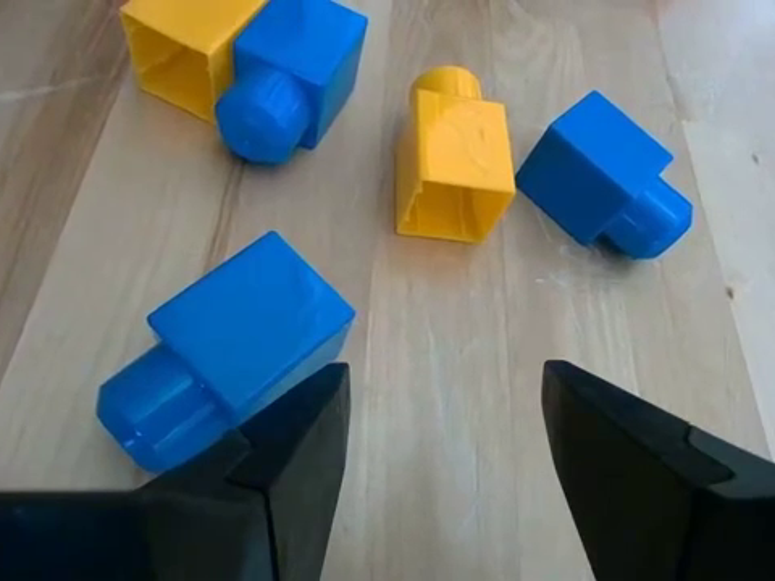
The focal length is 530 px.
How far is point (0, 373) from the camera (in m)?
0.132
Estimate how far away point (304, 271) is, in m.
0.130
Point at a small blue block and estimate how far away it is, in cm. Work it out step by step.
Location: (590, 178)
Edge pixels: (548, 130), (674, 243)
Size in pixels = √((674 − 548)² + (243 − 130)²) = 169 px
Real size ≈ 5.9 cm
Depth = focal length × real size / size in pixels = 530 × 5.9 / 169 = 18.5 cm
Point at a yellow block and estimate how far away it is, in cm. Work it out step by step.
Location: (464, 208)
Edge pixels: (455, 68), (455, 239)
Size in pixels = 239 − 68 = 171 px
Real size ≈ 5.9 cm
Depth = focal length × real size / size in pixels = 530 × 5.9 / 171 = 18.3 cm
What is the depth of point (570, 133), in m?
0.176
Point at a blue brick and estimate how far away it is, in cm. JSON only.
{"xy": [299, 42], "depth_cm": 16.4}
